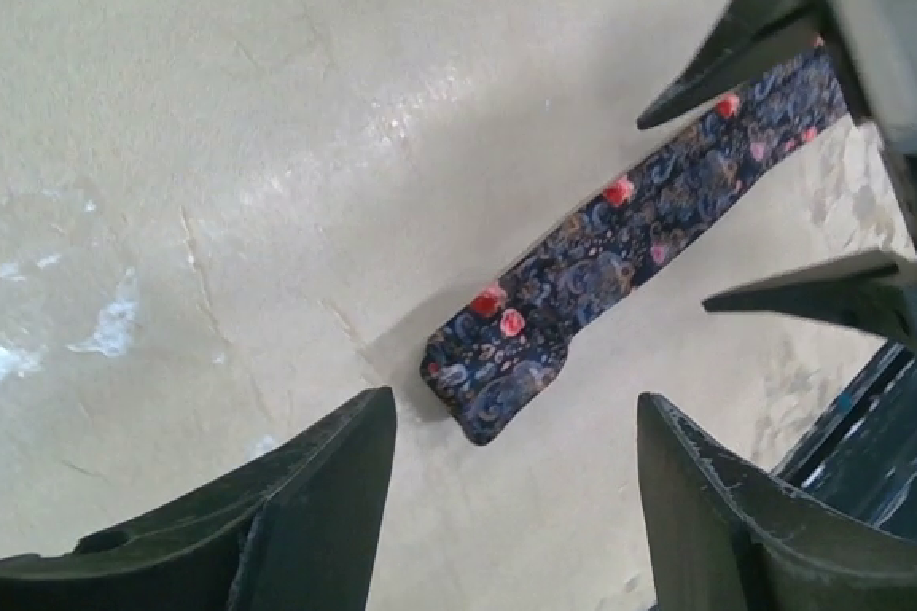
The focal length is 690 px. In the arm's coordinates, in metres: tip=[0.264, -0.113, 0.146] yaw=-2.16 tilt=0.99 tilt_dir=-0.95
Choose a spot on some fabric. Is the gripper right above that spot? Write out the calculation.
Fabric: at (495, 358)
Spot straight below the gripper: (358, 369)
Error right in the picture ≈ 0.043 m
Error up in the picture ≈ 0.006 m
Picture right, in the arm's axes = (cos(yaw), sin(yaw)) = (cos(-2.16), sin(-2.16)) = (-0.556, -0.831)
Picture up, in the arm's axes = (-sin(yaw), cos(yaw)) = (0.831, -0.556)
Move = error right × picture right + error up × picture up = 0.043 × (-0.556, -0.831) + 0.006 × (0.831, -0.556) = (-0.019, -0.039) m
New position = tip + move = (0.264, -0.113) + (-0.019, -0.039) = (0.245, -0.152) m
Distance to move = √((-0.019)² + (-0.039)²) = 0.043 m
Lined up (within 0.02 m)? 0.043 ≥ 0.02, so no
